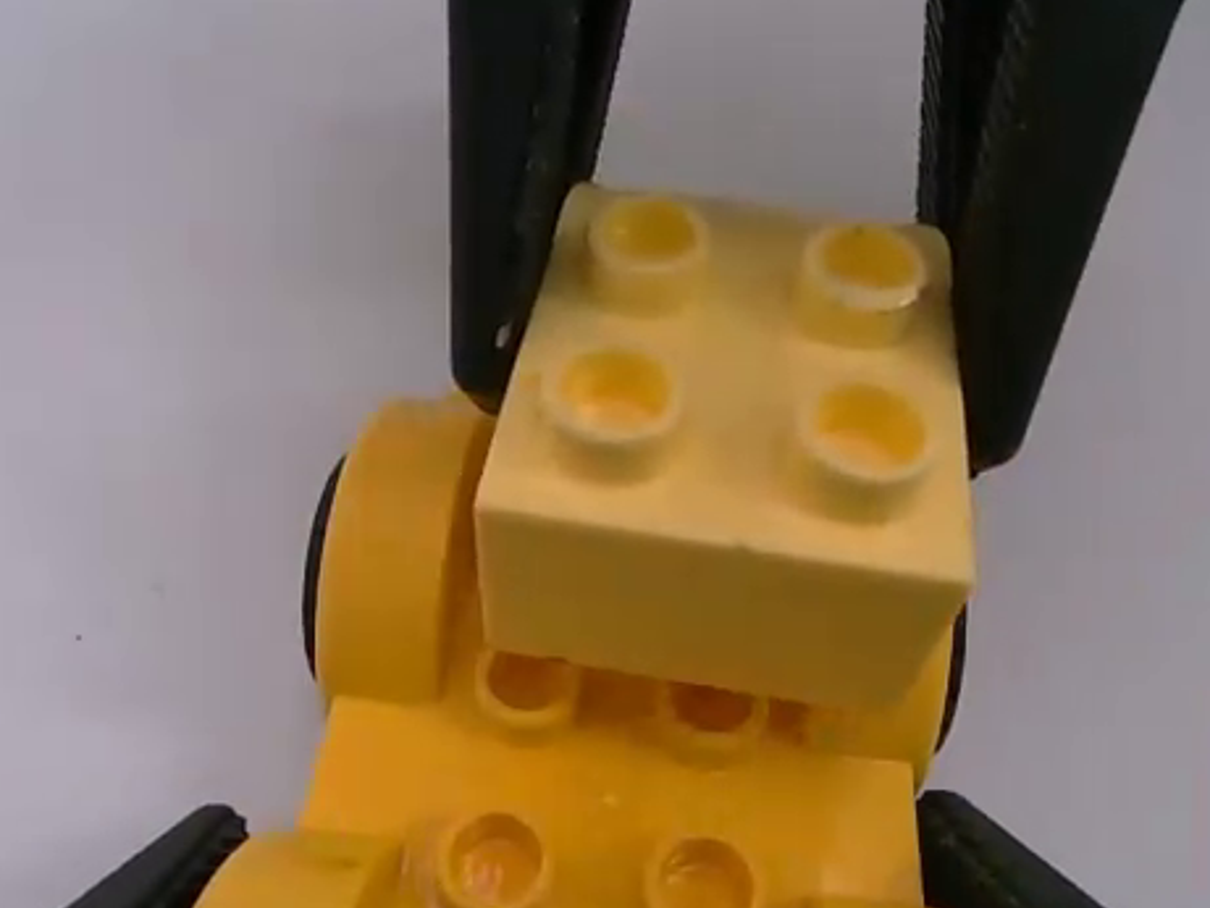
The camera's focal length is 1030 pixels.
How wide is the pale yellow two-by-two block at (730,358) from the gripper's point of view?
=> 1.3 inches
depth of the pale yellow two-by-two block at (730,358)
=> 3.0 inches
